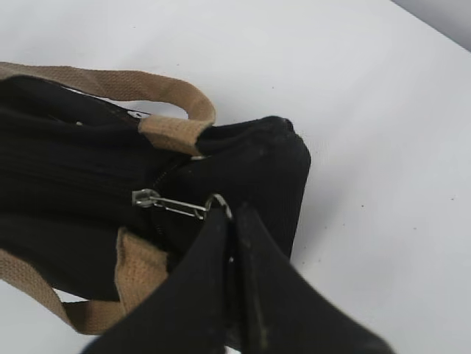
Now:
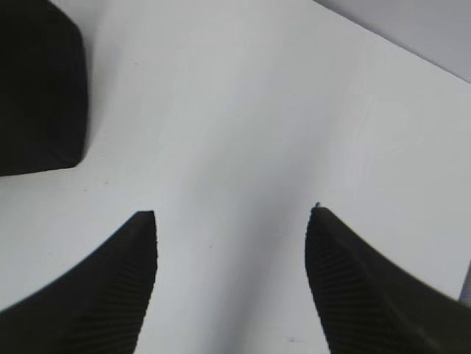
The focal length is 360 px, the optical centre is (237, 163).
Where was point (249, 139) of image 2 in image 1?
out of view
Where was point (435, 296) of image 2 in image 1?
on the gripper
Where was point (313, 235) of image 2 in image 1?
on the gripper
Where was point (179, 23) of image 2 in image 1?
[439, 160]
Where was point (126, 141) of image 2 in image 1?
hidden
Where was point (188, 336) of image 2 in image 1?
out of view
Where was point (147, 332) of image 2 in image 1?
out of view
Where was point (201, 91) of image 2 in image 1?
[451, 266]
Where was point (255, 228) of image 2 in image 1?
out of view
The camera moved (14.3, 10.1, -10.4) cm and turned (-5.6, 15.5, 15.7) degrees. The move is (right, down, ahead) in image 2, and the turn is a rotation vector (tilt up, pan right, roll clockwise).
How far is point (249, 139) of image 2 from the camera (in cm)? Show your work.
Match in image 1: out of view, so can't triangulate
Depth ~ 43.9 cm
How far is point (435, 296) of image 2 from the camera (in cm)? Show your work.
Match in image 1: it moves with the camera, so can't triangulate
Depth ~ 7.4 cm
